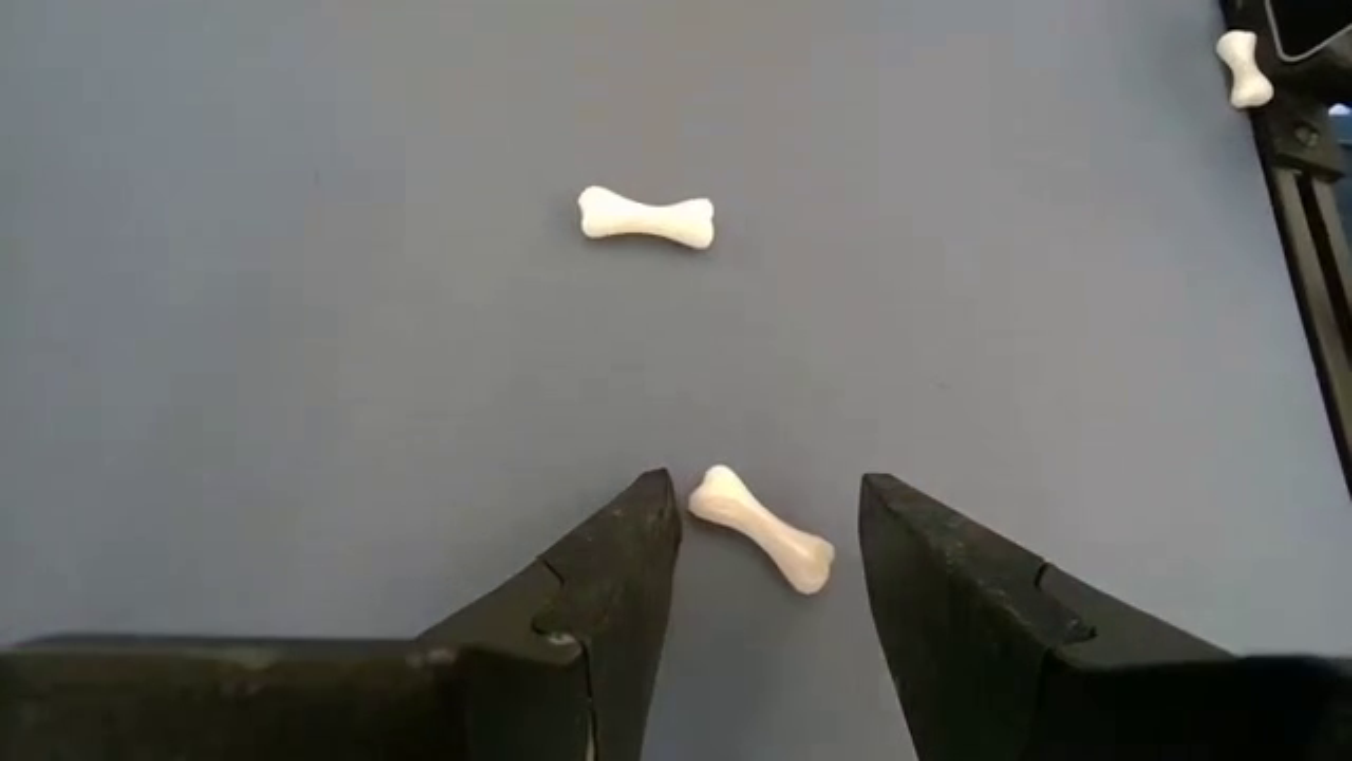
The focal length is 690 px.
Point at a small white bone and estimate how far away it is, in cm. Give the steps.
Pixel: (761, 531)
Endpoints: (700, 484), (829, 578)
Span in the image = √((829 - 700)² + (578 - 484)²) = 160 px
Actual span ≈ 2.5 cm
Distance = focal length × actual span / span in the image = 690 × 2.5 / 160 = 10.8 cm
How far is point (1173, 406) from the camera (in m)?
0.14
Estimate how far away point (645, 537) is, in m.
0.08
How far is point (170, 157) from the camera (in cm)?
11.1
